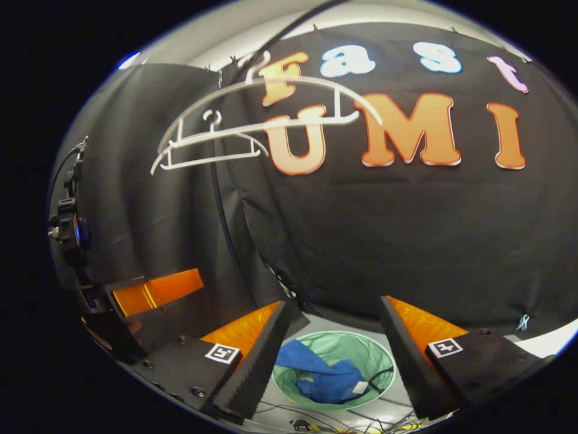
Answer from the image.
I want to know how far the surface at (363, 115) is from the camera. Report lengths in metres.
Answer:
The surface at (363, 115) has a depth from the camera of 0.573 m.
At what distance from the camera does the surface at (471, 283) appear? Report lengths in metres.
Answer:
The camera sees the surface at (471, 283) at a depth of 0.496 m.
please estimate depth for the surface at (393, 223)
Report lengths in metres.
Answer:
By my estimate, the surface at (393, 223) is 0.638 m from the camera.
